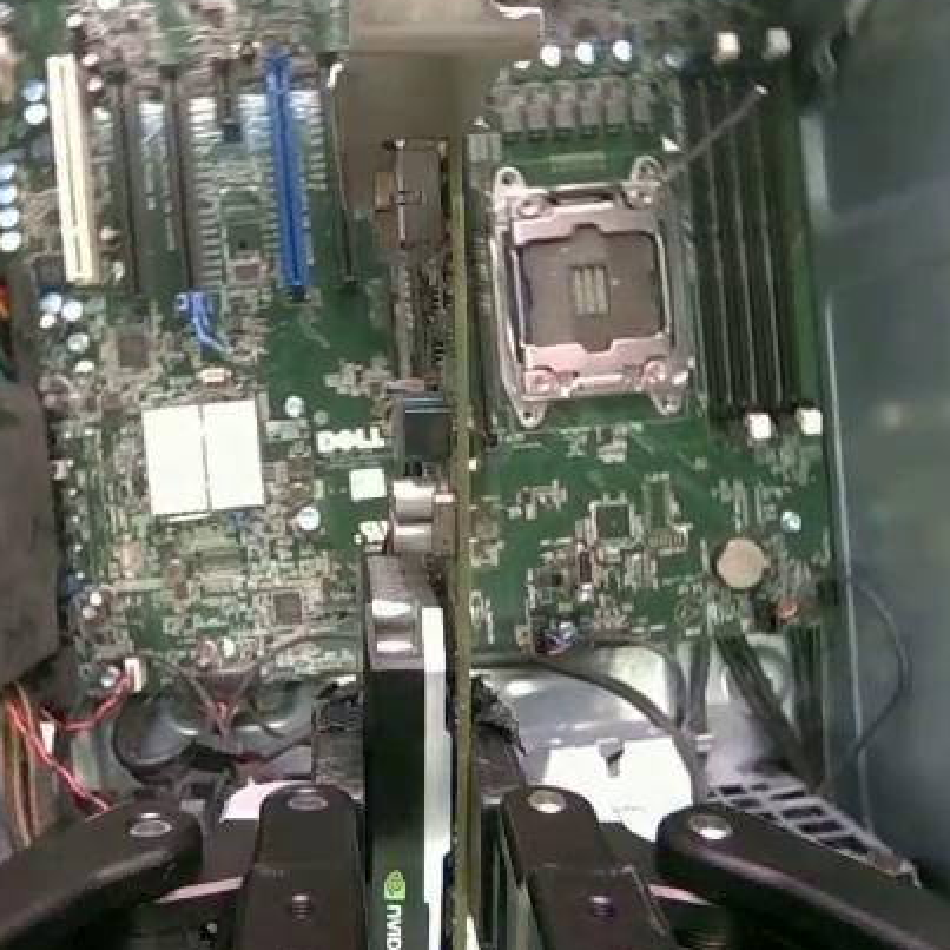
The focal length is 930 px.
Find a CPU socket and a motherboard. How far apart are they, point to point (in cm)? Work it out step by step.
CPU socket: pixel (590, 300), depth ≈ 36.8 cm
Motherboard: pixel (229, 317), depth ≈ 36.6 cm
Gap in the image plane ≈ 14.3 cm
Depth gap = 36.8 − 36.6 = 0.2 cm
Total distance = √(gap in the image plane² + depth gap²) = √(14.3² + 0.2²) = 14.3 cm
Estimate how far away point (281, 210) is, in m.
0.358
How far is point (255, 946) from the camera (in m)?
0.077
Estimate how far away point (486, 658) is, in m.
0.366
